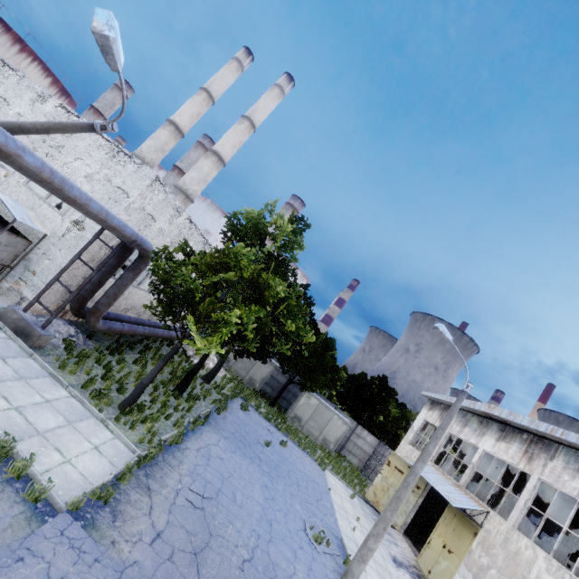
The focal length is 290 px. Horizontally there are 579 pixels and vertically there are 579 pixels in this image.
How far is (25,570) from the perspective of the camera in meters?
4.78

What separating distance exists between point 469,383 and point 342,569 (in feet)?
29.5

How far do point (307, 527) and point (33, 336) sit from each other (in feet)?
42.8

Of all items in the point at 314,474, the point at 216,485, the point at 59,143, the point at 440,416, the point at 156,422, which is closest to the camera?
the point at 216,485

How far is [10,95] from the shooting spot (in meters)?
14.0

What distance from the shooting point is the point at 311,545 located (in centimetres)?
1148

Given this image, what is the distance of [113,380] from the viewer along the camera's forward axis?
1113cm

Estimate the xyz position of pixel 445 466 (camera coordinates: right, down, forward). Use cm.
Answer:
(1601, 1815, 2970)

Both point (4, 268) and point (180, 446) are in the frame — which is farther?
point (4, 268)

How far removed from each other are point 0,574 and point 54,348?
824cm

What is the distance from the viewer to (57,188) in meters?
7.57

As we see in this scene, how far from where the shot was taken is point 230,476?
1177cm

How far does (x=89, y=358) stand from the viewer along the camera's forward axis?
12.2 meters

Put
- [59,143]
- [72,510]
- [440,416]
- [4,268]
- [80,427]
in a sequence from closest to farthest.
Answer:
[72,510], [80,427], [4,268], [59,143], [440,416]

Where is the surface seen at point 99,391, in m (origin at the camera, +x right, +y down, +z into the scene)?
(-6.67, 3.57, 10.14)

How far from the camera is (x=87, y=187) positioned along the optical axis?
510 inches

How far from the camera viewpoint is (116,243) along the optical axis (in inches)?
537

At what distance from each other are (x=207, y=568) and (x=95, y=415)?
18.0 feet

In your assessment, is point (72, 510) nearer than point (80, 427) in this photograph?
Yes

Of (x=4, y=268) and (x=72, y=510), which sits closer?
(x=72, y=510)

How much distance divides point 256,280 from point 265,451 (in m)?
11.1

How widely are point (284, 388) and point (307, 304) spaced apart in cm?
1019

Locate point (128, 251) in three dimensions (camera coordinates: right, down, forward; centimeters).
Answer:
(-717, -171, 1285)
